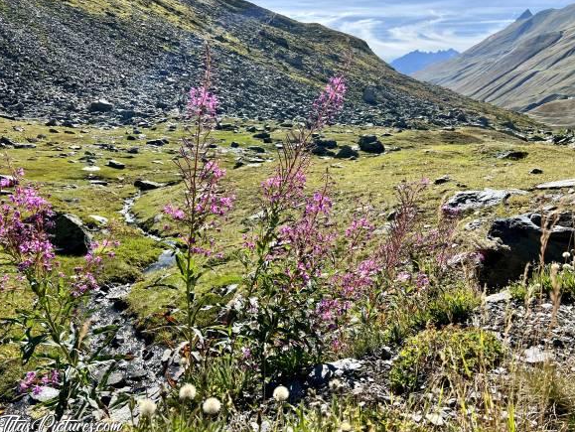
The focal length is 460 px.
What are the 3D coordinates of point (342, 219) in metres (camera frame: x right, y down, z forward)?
(3.15, 0.23, 26.68)

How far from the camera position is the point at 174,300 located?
758 inches

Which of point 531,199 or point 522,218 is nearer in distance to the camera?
point 522,218

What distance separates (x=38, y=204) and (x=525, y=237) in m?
12.0

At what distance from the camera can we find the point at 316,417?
4.77 metres

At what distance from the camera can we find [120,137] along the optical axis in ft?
253

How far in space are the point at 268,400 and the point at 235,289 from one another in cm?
184

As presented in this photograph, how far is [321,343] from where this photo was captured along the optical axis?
308 inches

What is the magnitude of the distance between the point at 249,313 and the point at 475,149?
5281 cm

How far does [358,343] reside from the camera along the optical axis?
814cm

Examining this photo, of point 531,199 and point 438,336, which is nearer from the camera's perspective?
point 438,336

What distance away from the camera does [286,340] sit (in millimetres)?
7553

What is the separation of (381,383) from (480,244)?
23.2ft

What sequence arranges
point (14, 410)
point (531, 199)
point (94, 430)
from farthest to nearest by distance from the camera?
point (531, 199) > point (14, 410) > point (94, 430)

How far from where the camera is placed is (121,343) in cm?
1631

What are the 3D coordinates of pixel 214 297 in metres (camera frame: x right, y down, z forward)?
(-1.18, 1.31, 7.45)

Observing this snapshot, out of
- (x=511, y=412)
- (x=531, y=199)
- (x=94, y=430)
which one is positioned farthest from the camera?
(x=531, y=199)

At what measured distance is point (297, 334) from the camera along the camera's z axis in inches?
294

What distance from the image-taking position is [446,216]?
13.5m

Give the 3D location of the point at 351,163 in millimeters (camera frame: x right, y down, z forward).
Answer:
(7626, -6317, 55536)

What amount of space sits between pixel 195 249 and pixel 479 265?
8.12 metres

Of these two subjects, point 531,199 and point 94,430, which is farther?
point 531,199

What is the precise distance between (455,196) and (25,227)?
22.6 metres
